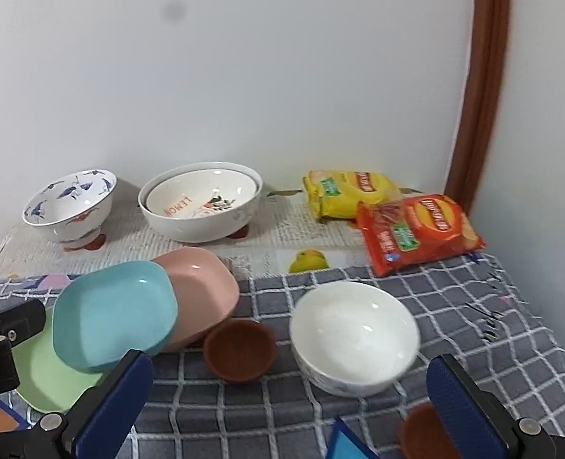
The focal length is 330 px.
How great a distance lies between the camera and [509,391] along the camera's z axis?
262 mm

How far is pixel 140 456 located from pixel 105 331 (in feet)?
0.463

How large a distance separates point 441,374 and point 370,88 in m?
0.571

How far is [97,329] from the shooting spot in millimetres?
304

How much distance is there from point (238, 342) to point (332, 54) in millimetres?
489

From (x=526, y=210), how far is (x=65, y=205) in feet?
2.845

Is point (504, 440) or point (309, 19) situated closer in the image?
point (504, 440)

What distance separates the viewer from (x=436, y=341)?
12.84 inches

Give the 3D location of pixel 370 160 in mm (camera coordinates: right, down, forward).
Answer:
(177, -142, 636)

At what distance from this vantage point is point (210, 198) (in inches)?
22.38

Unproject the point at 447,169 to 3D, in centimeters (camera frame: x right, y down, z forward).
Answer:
(37.4, -14.5, 67.0)

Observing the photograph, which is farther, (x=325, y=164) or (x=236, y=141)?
(x=325, y=164)

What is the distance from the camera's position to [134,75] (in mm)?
477

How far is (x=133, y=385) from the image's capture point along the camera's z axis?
8.8 centimetres

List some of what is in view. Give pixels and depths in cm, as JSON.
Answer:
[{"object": "plain white wall", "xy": [229, 60], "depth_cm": 49.7}, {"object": "curved brown wooden trim strip", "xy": [485, 60], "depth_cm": 49.3}]

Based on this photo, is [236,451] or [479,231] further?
[479,231]

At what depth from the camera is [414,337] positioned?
0.275 meters

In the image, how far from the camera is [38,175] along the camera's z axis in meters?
0.523
